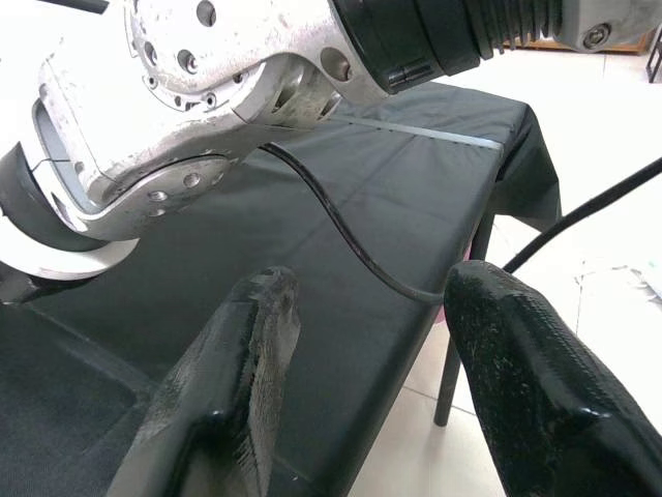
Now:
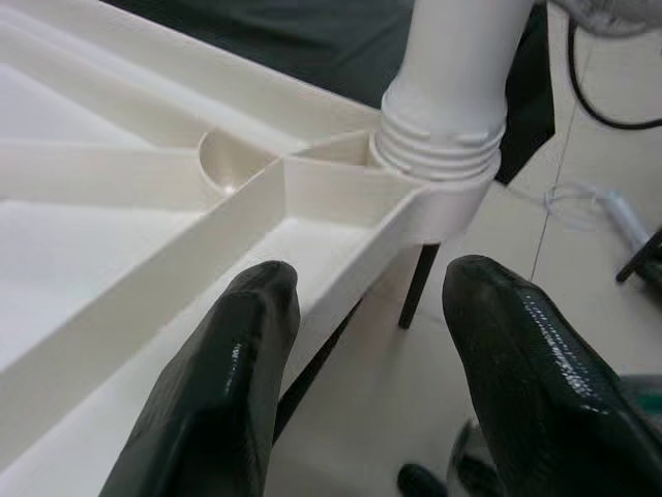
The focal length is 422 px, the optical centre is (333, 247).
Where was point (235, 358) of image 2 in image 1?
on the gripper
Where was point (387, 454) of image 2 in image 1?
out of view
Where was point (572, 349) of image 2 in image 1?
on the gripper
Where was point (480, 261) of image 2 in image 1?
on the gripper
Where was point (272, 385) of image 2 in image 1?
on the gripper
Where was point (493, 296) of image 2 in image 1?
on the gripper
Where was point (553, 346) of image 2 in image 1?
on the gripper
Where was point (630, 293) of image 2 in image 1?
out of view
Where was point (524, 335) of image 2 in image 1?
on the gripper
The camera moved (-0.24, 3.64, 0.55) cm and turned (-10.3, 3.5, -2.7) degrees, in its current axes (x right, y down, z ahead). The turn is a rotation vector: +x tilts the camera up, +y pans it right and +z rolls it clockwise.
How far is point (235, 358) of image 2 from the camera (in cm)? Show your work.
Match in image 1: it moves with the camera, so can't triangulate
Depth by eye ≈ 6.2 cm
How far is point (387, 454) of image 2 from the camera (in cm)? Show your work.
Match in image 1: out of view, so can't triangulate
Depth by eye ≈ 85.0 cm
